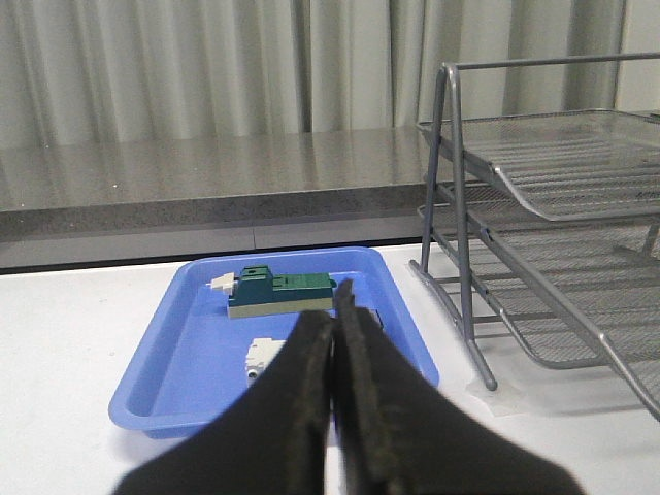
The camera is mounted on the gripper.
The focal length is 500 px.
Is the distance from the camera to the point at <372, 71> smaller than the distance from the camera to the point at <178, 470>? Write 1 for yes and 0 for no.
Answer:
0
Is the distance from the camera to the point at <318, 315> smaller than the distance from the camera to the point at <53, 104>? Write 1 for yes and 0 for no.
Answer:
1
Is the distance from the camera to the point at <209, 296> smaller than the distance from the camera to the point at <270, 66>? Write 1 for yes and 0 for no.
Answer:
1
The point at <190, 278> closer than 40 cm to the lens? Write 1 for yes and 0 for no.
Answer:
0
